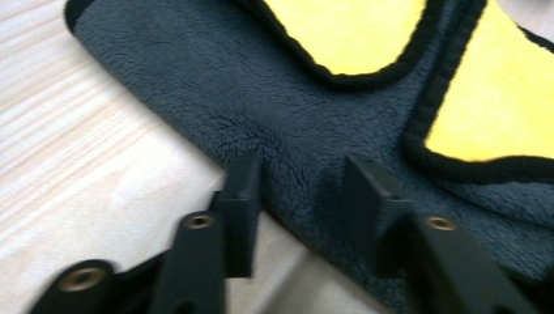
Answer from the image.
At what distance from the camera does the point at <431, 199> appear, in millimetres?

I'd say 101 mm.

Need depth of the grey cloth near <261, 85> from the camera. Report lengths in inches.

It's 4.5 in away.

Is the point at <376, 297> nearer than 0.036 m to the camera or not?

no

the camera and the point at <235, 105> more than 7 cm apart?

yes

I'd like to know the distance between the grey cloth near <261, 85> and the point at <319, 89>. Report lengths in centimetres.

I'd say 2.6 cm.

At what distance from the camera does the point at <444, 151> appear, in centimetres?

The depth is 10.9 cm.

